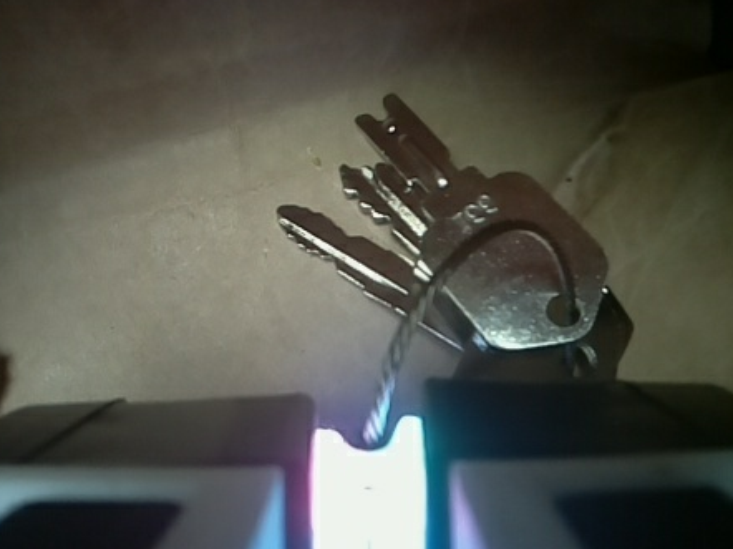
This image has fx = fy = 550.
Query: What distance separates pixel (427, 309) from the camera, in centimeters? Leave out the unit.
Result: 9
Query: I'd like the distance from the camera to the silver keys at (465, 246). (in centimeters) Leave out the unit.
Result: 9
Query: how far between pixel (194, 163) and the silver keys at (465, 246)
(in centimeters) Leave out the unit.
Result: 5
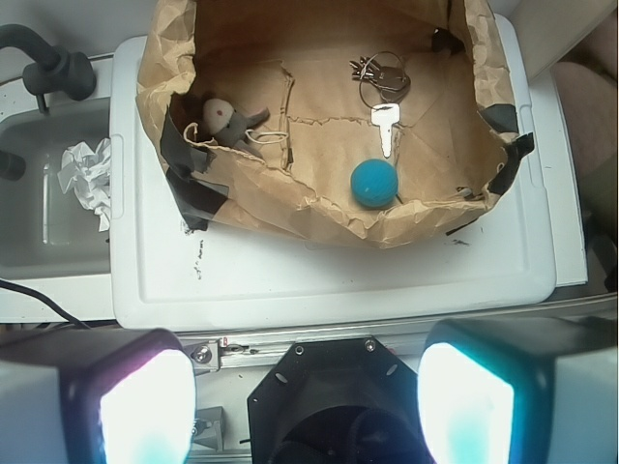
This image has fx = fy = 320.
Query: What distance separates the silver keys at (382, 92) from the camera, in centimeters? Leave out the unit.
Result: 30
Query: I'd like the distance from the camera to the crumpled paper at (88, 179). (in centimeters) Leave out the unit.
Result: 32
Query: how far between the silver keys at (382, 92) and the white lid at (291, 281)
(in centimeters) Leave out the unit.
Result: 20
